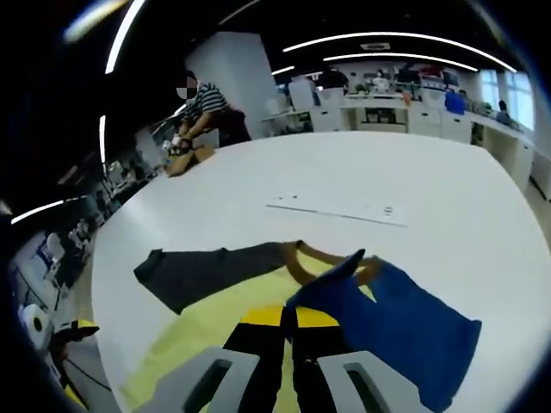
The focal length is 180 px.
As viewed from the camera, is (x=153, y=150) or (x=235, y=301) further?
(x=153, y=150)

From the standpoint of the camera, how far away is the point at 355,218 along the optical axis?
301 millimetres

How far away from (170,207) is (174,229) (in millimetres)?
197

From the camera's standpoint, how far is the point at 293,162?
0.577 metres

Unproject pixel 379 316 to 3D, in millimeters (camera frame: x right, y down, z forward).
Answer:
(103, 103, 161)

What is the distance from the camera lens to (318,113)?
1.853 m

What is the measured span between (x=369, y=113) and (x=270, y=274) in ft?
15.526

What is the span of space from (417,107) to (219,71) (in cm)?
256.2

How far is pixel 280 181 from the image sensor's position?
0.484 m

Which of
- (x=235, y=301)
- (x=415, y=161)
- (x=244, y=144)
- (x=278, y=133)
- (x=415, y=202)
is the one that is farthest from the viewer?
(x=278, y=133)

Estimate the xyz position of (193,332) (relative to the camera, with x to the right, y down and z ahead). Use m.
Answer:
(-0.129, 0.157, 0.200)

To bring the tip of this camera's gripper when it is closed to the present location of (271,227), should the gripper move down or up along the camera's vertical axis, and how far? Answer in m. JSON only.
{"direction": "up", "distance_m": 0.044}

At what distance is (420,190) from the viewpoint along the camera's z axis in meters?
0.305

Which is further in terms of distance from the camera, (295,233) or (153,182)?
(153,182)

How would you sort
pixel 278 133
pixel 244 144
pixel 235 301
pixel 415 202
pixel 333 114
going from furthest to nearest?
pixel 278 133, pixel 333 114, pixel 244 144, pixel 415 202, pixel 235 301

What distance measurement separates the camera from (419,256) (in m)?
0.204

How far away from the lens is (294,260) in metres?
0.261

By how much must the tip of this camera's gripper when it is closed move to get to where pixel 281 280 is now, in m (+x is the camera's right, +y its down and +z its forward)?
(-0.015, 0.026, 0.112)

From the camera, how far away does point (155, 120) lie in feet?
12.624

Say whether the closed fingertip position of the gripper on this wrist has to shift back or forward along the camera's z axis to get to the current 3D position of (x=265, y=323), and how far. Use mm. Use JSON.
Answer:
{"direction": "back", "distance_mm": 46}

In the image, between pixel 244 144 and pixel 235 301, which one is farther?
pixel 244 144

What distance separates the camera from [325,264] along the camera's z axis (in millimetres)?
240

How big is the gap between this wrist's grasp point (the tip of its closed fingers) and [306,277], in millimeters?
108

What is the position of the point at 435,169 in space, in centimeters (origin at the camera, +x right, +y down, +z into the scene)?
(39.7, -13.6, 34.5)

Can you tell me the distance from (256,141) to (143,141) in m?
5.195

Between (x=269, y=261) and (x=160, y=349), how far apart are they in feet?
0.776

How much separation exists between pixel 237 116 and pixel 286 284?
4.850ft
